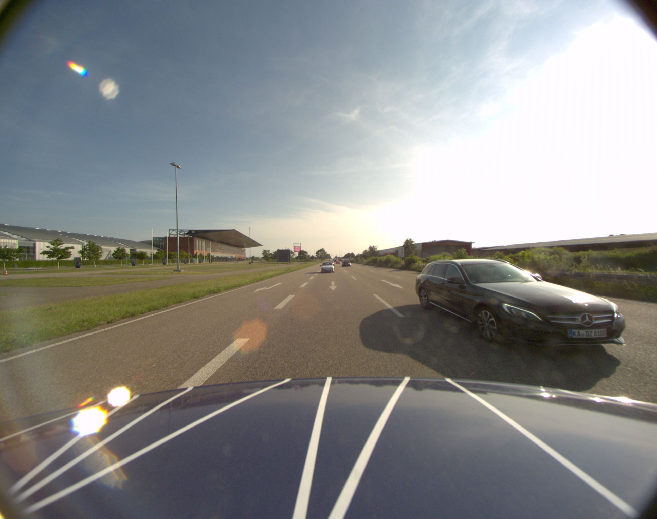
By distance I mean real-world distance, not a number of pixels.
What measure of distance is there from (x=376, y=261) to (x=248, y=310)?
134ft

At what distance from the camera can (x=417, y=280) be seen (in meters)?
6.99

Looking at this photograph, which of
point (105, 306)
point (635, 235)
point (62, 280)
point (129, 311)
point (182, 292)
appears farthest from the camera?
point (635, 235)

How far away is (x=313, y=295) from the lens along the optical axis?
11.1 m

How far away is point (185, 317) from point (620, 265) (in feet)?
139

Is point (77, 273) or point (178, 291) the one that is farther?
point (77, 273)

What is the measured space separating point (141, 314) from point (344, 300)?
6933mm

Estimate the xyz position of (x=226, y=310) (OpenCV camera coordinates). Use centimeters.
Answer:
(-366, 172, 815)

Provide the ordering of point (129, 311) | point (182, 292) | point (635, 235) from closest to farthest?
point (129, 311) < point (182, 292) < point (635, 235)

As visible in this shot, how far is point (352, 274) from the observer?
24.3m

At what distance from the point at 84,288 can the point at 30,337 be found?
21476 millimetres

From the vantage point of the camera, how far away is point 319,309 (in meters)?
7.88

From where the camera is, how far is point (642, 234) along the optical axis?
54.9 metres

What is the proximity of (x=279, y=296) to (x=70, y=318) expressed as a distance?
703 cm

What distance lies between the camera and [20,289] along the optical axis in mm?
19672

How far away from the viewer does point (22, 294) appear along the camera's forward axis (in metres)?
17.3

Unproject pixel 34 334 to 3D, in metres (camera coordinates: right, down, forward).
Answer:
(-7.93, 1.93, 6.20)

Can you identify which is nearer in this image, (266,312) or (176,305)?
(266,312)

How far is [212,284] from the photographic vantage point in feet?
58.6

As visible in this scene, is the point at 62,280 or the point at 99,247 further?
the point at 99,247

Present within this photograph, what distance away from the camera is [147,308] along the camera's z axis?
30.3ft

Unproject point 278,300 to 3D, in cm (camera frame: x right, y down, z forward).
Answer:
(-219, 164, 980)

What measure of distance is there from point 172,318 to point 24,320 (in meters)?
4.91
